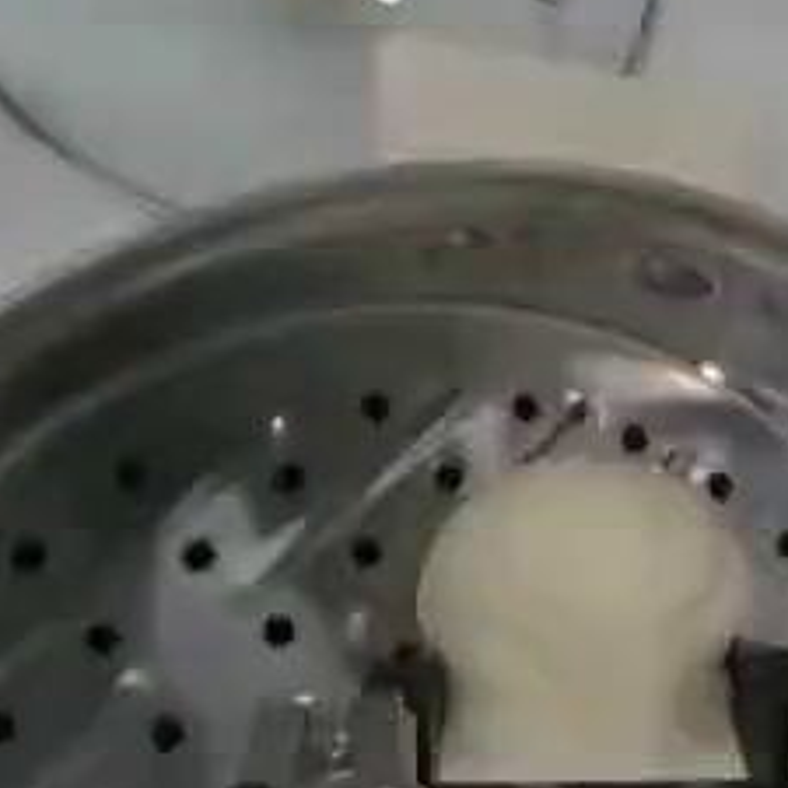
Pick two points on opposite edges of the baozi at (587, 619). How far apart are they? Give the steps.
Actual size ≈ 6.2 cm
Edge pixels: (418, 619), (744, 619)
Size in pixels = 744 - 418 = 326 px
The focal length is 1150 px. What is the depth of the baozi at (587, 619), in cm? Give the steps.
Depth = focal length × actual size / size in pixels = 1150 × 6.2 / 326 = 21.9 cm
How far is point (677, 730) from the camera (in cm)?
20.4
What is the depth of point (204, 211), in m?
0.18
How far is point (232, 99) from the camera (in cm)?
41.4
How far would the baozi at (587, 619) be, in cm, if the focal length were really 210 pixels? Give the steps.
Depth = focal length × actual size / size in pixels = 210 × 6.2 / 326 = 4.0 cm
